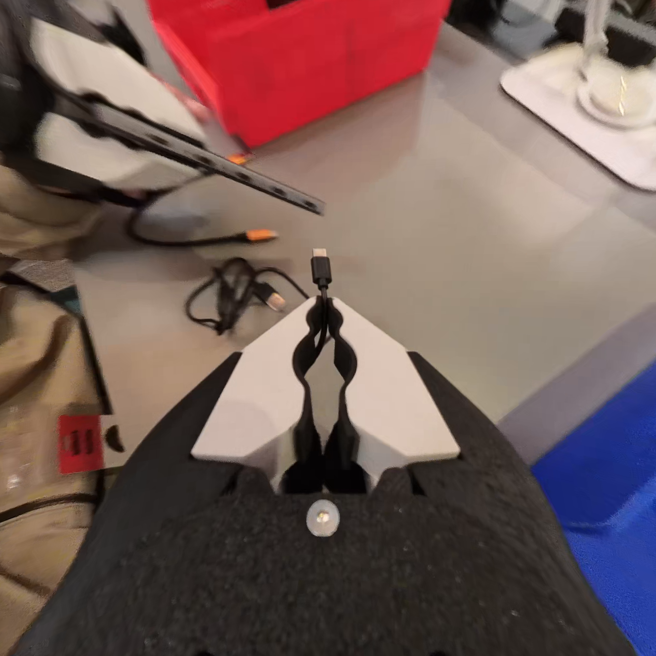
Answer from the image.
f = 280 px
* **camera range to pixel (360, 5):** 10.2 inches
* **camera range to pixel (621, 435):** 5.8 inches
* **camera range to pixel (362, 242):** 10.6 inches
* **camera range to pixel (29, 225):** 9.3 inches
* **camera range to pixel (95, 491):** 9.2 inches
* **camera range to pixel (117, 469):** 9.6 inches
